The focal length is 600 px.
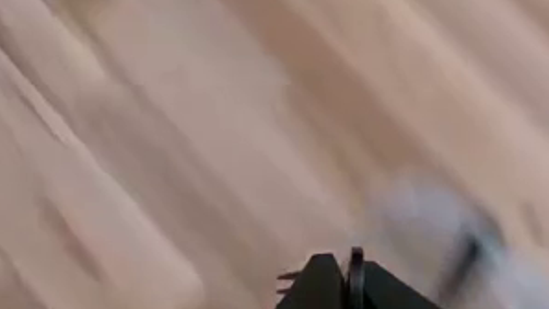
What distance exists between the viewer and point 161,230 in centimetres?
39.7

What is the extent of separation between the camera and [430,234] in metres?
0.38

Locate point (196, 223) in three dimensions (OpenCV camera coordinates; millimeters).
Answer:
(-51, 46, 395)

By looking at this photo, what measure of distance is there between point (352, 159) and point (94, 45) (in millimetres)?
192

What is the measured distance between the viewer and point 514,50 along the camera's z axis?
382mm

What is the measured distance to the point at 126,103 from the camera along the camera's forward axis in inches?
16.09

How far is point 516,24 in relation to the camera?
384mm

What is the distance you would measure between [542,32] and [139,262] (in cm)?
30.4

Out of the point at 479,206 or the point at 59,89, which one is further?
the point at 59,89

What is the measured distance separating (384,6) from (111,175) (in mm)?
214

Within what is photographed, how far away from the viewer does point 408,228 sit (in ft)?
1.24

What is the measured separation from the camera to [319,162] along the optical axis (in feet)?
1.28

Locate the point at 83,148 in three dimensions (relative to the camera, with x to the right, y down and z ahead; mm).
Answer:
(-128, -4, 409)

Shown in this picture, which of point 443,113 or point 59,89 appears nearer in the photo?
point 443,113

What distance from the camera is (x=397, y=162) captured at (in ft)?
1.26

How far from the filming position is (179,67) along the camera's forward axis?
407 mm

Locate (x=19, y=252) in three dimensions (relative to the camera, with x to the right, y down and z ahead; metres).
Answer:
(-0.172, 0.067, 0.407)

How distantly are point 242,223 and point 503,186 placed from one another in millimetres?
170

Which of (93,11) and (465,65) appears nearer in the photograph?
(465,65)

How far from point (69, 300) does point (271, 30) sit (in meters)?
0.23

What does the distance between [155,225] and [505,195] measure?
0.23m
